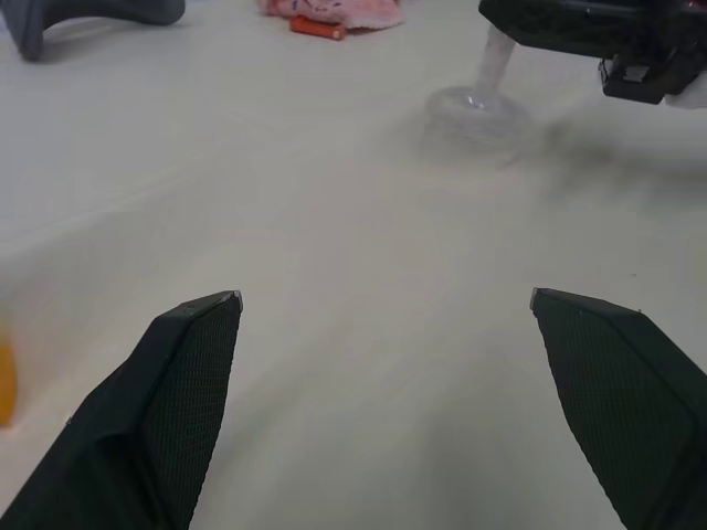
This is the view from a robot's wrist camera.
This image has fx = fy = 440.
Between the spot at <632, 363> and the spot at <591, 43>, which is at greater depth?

the spot at <591, 43>

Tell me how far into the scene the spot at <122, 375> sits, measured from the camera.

around 2.5 inches

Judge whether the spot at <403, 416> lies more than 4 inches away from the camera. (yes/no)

yes

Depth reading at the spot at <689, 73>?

around 8.0 inches

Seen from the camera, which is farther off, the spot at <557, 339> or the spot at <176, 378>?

the spot at <557, 339>

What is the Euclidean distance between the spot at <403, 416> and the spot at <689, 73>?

around 8.1 inches

